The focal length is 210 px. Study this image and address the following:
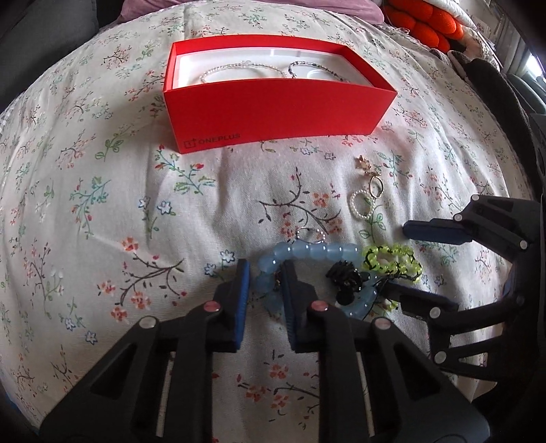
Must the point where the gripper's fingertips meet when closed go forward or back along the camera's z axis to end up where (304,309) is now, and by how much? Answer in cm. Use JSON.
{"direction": "back", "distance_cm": 5.2}

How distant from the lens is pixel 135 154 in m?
0.13

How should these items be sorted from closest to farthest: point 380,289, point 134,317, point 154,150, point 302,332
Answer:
point 302,332, point 134,317, point 380,289, point 154,150

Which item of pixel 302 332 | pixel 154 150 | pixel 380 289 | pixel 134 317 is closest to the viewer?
pixel 302 332

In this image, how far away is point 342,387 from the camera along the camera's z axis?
40 millimetres

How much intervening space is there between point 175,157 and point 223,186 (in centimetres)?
4.5

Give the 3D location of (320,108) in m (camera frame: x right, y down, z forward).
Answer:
(0.041, -0.078, 0.135)

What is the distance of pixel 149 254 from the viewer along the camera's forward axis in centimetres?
10.7

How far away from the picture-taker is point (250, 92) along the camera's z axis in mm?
111

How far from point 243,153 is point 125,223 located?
94 mm

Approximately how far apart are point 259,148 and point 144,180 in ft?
0.28

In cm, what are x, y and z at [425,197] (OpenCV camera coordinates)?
(14.4, -1.6, 14.7)

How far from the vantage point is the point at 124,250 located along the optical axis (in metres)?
0.10

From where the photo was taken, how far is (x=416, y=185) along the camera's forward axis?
5.93 inches

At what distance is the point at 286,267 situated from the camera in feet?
0.36

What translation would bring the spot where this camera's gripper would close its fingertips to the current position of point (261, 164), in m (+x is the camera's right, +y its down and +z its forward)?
(-0.001, -0.069, 0.010)

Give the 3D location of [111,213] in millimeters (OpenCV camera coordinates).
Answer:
(-102, -1, 113)

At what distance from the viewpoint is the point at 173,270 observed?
0.11 m

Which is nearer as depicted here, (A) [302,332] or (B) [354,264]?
(A) [302,332]

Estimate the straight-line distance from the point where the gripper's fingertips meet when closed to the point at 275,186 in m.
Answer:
0.05

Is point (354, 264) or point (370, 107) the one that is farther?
point (370, 107)

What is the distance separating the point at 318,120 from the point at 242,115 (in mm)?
61

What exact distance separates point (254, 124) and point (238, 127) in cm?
1.1

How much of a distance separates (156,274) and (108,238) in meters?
0.04

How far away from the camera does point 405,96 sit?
0.736 ft

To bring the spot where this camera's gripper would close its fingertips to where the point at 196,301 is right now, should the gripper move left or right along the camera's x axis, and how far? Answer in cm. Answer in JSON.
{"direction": "left", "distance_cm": 3.6}
